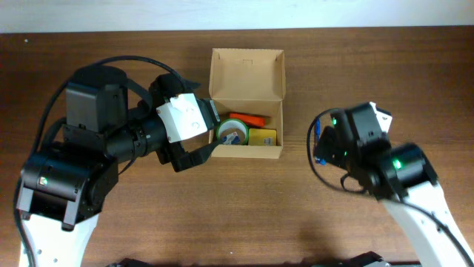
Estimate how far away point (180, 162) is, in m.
0.515
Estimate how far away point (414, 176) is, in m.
0.441
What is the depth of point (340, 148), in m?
0.629
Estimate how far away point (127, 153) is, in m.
0.436
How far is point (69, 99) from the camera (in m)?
0.365
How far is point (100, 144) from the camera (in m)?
0.386
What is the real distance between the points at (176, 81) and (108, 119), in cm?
13.8
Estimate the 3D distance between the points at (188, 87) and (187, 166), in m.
0.128
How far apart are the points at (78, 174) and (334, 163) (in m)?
0.448
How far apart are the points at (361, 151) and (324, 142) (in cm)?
15.3
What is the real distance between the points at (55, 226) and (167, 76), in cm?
24.3
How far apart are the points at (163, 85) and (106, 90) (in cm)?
12.4
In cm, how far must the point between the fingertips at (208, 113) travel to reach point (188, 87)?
5.4
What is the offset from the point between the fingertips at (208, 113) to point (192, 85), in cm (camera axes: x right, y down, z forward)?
-2.3, -4.3, -2.2
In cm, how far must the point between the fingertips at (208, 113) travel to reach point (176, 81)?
8.4
